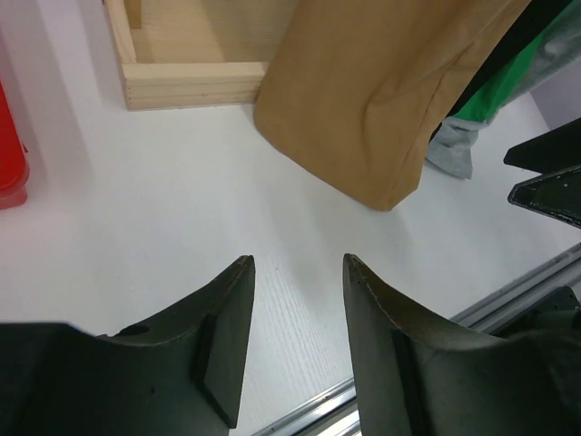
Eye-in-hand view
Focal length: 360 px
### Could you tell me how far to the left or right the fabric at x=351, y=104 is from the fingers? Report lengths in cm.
right 5.7

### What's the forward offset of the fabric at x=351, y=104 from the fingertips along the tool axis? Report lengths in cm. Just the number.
25.8

